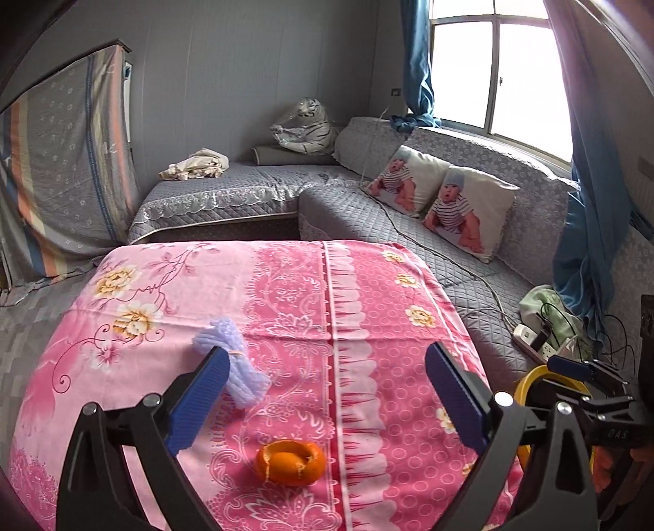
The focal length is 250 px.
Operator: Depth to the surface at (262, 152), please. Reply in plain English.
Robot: Roughly 1821 mm from the viewpoint.
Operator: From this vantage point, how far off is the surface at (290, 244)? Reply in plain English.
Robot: Roughly 527 mm.
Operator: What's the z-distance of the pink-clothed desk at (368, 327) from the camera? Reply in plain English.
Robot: The camera is 348 mm from the pink-clothed desk at (368, 327).
